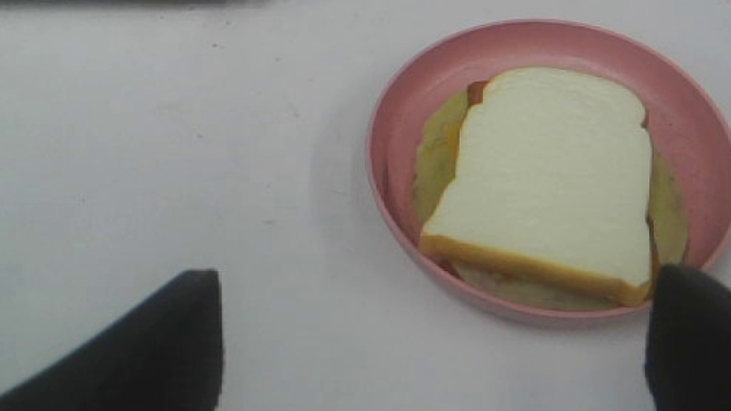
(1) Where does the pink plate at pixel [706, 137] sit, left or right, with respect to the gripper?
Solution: Right
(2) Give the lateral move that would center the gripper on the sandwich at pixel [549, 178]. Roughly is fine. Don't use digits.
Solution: Right: sixty-four millimetres
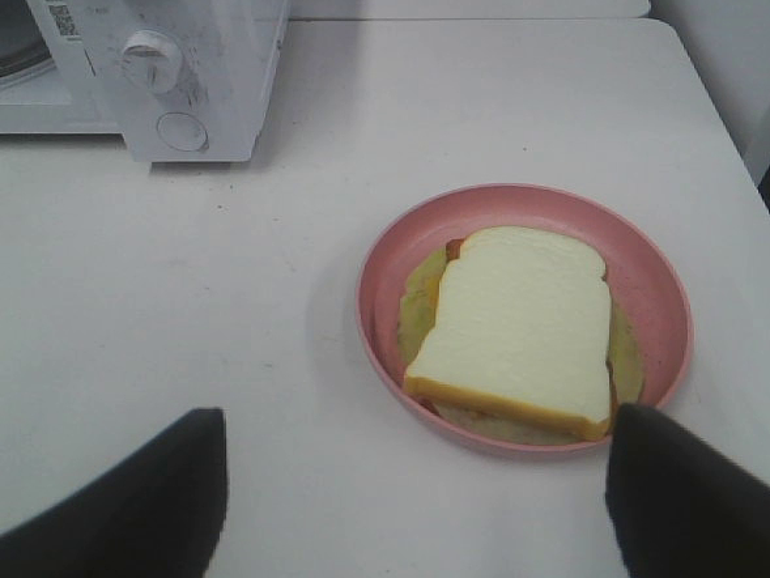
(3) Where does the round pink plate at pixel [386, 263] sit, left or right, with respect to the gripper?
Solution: Left
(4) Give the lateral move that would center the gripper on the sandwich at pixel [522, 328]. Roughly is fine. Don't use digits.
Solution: Right: sixty-five millimetres
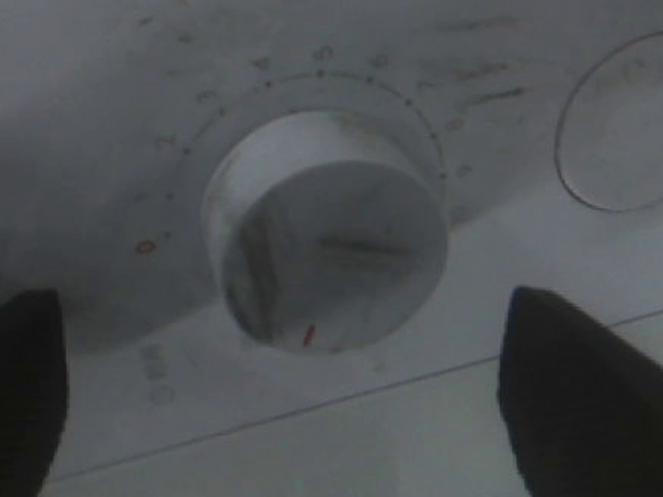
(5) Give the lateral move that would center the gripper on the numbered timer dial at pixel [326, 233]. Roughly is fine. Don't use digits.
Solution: Right: seven millimetres
